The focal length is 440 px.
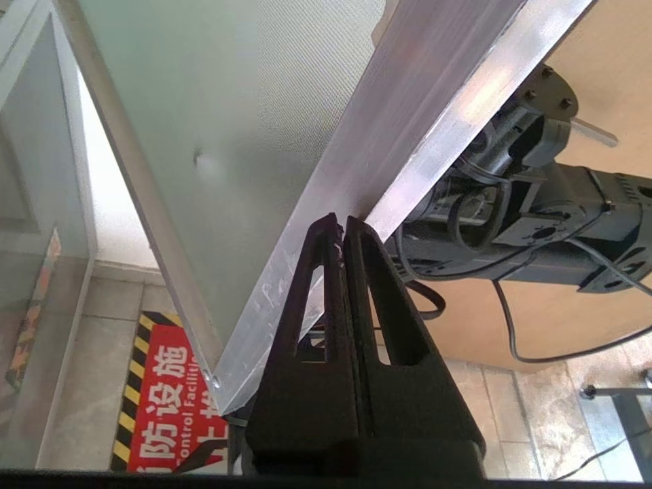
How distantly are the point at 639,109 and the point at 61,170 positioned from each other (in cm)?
94.4

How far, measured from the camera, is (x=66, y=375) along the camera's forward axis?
3.720 ft

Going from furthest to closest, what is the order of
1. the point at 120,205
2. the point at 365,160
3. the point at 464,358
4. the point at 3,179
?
the point at 464,358
the point at 120,205
the point at 3,179
the point at 365,160

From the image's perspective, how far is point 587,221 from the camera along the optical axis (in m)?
0.344

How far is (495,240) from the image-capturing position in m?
0.332

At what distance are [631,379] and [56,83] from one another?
2.473 meters

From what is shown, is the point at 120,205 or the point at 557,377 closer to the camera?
the point at 120,205

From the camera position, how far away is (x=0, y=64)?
18.72 inches

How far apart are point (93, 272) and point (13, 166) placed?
912 millimetres

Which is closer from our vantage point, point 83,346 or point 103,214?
point 103,214

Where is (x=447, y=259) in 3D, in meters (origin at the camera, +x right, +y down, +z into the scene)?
(0.096, 0.012, 0.355)

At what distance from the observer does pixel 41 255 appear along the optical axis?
0.749m

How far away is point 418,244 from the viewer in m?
0.334

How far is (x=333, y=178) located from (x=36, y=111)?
2.061 feet

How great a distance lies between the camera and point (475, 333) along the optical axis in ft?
5.074

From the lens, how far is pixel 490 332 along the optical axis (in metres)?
1.545

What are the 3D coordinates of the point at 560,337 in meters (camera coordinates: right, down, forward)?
(0.738, 0.292, 1.418)
